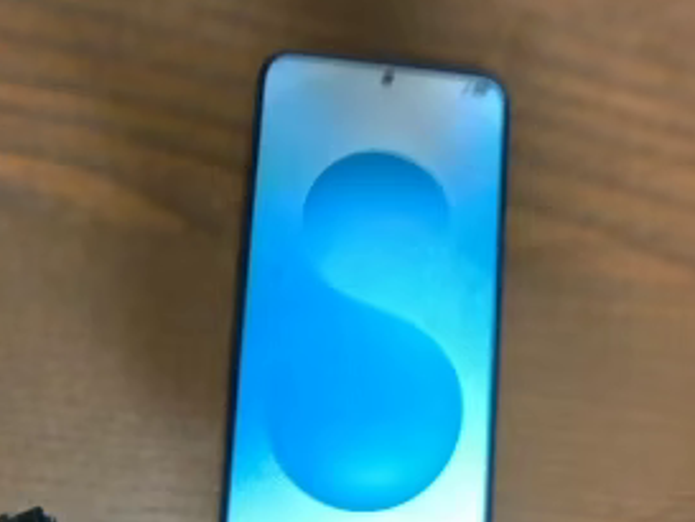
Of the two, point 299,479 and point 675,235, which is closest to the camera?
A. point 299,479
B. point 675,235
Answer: A. point 299,479
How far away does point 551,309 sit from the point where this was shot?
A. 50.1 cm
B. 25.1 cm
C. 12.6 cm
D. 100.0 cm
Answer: B. 25.1 cm
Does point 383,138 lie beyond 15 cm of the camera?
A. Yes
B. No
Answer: A. Yes
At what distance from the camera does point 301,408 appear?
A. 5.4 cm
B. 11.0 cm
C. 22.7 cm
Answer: C. 22.7 cm
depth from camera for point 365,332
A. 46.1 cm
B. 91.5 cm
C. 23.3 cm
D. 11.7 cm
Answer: C. 23.3 cm
